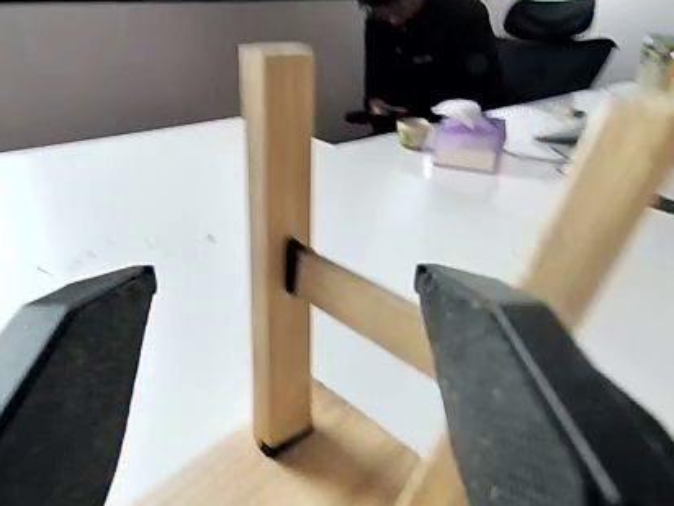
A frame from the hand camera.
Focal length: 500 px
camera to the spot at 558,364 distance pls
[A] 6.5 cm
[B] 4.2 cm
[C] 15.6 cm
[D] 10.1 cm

A

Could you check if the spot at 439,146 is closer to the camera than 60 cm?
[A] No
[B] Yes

A

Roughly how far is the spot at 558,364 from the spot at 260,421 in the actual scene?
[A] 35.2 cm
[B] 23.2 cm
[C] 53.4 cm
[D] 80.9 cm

B

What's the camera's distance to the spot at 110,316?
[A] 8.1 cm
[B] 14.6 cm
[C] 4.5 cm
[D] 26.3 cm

A

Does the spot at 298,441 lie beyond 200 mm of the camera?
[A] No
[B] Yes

B

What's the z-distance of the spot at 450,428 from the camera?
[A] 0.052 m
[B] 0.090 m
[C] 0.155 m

B

